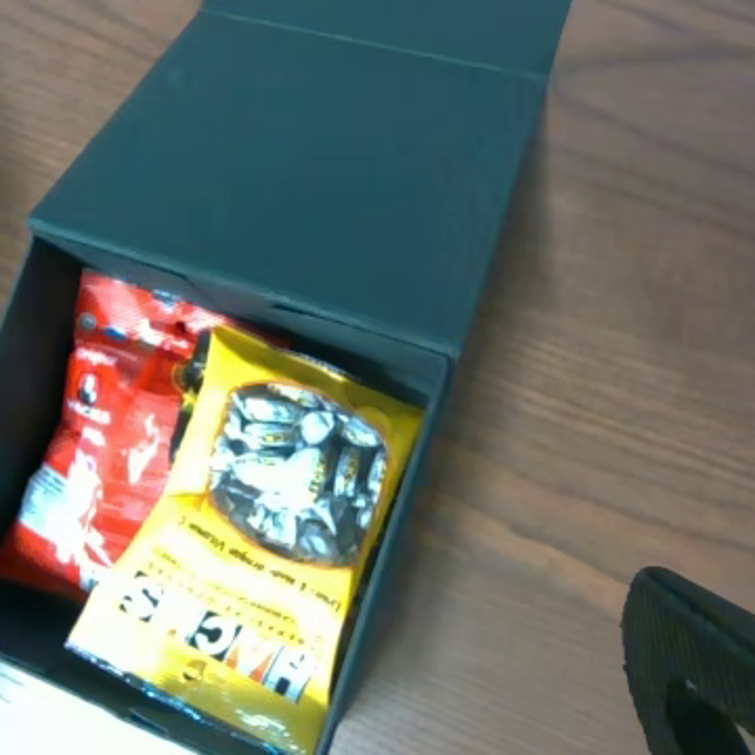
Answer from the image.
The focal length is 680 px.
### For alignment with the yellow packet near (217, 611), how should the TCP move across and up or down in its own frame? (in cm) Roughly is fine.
Left by 3 cm, down by 14 cm.

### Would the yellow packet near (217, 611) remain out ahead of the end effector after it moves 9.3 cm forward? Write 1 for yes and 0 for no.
1

